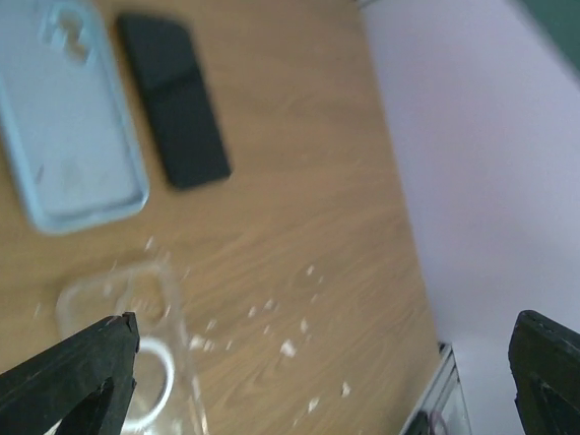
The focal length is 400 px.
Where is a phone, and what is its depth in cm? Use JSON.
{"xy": [155, 41], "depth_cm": 32.4}
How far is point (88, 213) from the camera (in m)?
0.256
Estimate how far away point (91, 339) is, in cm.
7.9
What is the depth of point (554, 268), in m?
0.685
